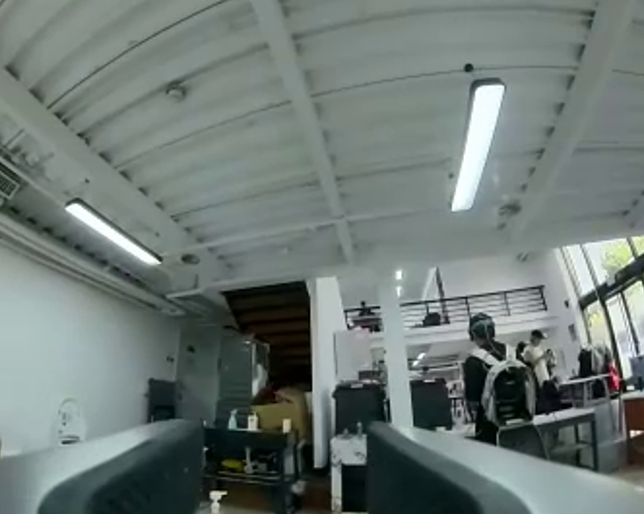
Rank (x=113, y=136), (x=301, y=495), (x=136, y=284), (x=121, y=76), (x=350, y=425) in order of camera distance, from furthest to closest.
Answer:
1. (x=136, y=284)
2. (x=350, y=425)
3. (x=301, y=495)
4. (x=113, y=136)
5. (x=121, y=76)

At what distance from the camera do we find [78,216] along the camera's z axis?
1997mm

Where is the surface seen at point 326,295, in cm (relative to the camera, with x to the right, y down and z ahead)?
(8.1, 59.5, 446.5)

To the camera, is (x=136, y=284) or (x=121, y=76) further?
(x=136, y=284)

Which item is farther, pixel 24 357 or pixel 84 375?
pixel 84 375

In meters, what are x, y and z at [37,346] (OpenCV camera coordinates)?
(-3.116, 0.945, 2.255)

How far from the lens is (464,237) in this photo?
346.7 centimetres

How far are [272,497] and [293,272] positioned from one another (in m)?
2.602

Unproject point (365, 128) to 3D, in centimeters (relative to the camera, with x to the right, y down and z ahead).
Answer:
(33.0, -93.7, 207.9)

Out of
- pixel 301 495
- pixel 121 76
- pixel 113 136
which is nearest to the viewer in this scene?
pixel 121 76

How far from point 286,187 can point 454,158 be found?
147.0cm

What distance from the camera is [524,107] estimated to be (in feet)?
6.133

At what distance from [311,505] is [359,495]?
0.718 meters

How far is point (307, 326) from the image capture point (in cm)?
452.8

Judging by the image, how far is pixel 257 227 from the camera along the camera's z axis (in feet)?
10.306

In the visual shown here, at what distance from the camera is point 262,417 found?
9.398 ft

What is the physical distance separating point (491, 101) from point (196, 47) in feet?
5.555

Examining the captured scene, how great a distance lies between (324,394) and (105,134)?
354.9cm

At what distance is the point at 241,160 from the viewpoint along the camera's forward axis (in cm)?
224.4

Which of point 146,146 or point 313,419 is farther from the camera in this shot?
point 313,419

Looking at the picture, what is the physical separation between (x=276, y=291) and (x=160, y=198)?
7.271 feet

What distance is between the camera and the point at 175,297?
161.78 inches

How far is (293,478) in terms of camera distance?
250.5 centimetres
